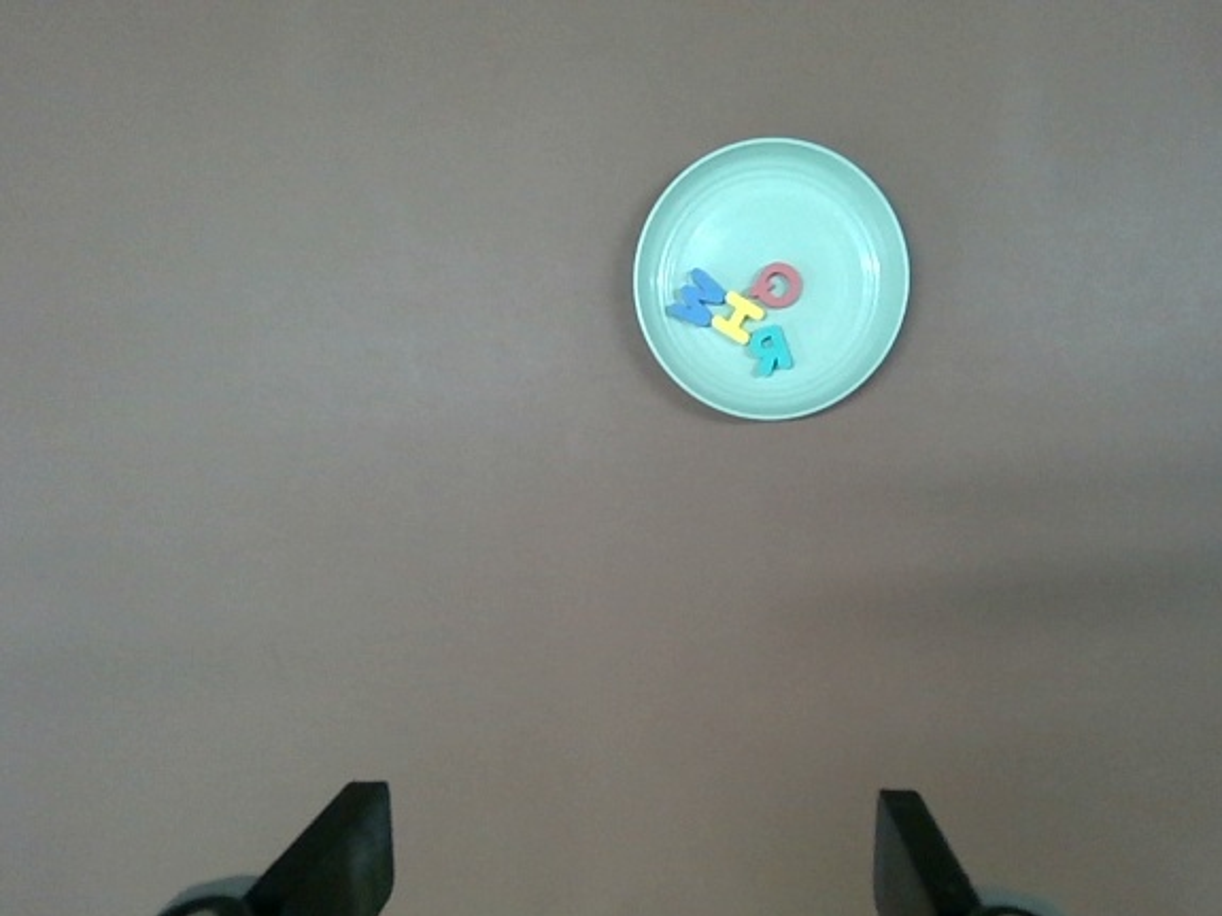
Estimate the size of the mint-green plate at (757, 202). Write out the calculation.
Physical size ≈ 19.8 cm
Opposite edges: (673, 377), (870, 180)
Apparent size = √((870 − 673)² + (377 − 180)²) = 279 px
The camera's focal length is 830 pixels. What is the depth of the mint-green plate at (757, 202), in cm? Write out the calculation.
Distance from the camera = focal length × physical size / apparent size = 830 × 19.8 / 279 = 58.9 cm
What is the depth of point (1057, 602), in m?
0.655
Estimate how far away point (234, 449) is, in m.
0.647
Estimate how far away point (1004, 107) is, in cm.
59.9
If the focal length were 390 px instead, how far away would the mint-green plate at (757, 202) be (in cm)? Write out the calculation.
Distance from the camera = focal length × physical size / apparent size = 390 × 19.8 / 279 = 27.7 cm
